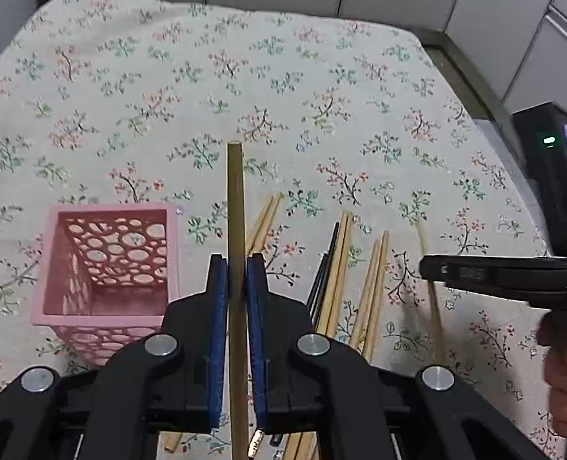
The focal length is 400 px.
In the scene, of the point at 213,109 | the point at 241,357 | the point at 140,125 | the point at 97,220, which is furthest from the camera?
the point at 213,109

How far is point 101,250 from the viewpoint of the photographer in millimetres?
241

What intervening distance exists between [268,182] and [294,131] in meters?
0.077

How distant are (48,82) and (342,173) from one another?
1.150 ft

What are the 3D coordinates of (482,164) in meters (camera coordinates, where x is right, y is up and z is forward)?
(0.245, 0.071, 0.437)

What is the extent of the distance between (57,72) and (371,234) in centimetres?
39.8

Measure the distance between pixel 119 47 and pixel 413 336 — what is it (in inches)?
18.67

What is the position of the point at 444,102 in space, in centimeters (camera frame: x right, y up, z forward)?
(22.4, 16.5, 49.1)

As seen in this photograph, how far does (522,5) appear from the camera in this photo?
784 mm

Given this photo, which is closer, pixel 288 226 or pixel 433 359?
pixel 433 359

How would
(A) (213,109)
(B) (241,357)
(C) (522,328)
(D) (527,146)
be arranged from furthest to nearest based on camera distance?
1. (A) (213,109)
2. (C) (522,328)
3. (D) (527,146)
4. (B) (241,357)

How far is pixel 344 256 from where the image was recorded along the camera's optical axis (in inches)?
13.32

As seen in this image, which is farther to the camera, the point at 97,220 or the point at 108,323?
the point at 97,220

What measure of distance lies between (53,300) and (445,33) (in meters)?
1.377

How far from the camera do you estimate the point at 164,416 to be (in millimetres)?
70

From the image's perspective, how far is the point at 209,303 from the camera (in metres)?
0.098

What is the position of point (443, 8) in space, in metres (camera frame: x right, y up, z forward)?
(0.549, 0.694, 1.080)

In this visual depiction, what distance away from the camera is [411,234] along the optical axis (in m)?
0.365

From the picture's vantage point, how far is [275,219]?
35.0 centimetres

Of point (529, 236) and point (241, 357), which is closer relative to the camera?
point (241, 357)

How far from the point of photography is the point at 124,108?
39.0cm

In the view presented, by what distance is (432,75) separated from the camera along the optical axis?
52.7 centimetres

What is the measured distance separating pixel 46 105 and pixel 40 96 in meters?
0.015
